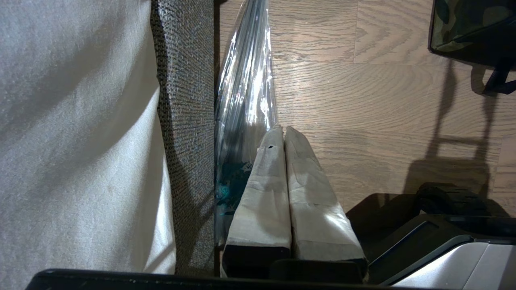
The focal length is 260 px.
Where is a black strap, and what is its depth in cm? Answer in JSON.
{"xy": [497, 85], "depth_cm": 47.6}
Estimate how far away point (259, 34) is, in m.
0.484
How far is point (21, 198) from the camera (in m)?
0.091
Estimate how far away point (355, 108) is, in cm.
52.2
